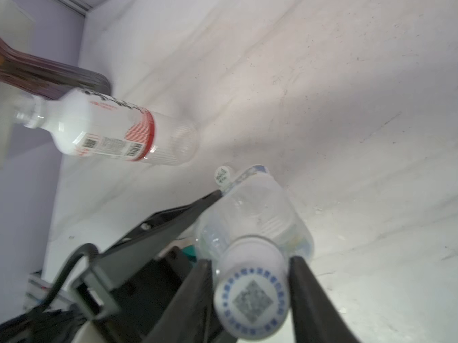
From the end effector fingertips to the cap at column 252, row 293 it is 1.6 cm.
